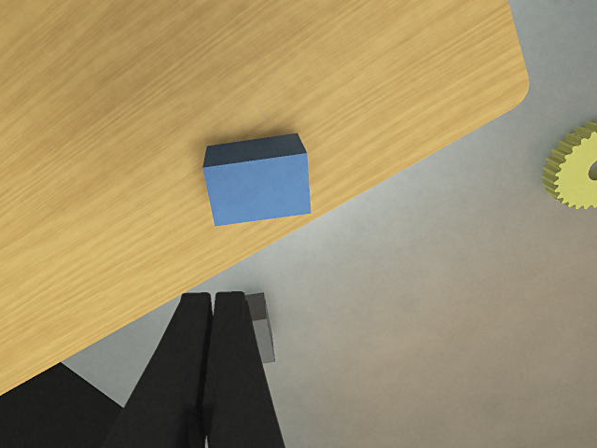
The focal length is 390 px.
Straight-line range from the fingertips to the block at (257,179): 4 in.
Measured against the surface at (523,338) and the surface at (571,8), the gripper tips sit closer to the surface at (571,8).
Horizontally, the surface at (413,19) is offset from the gripper to the right.
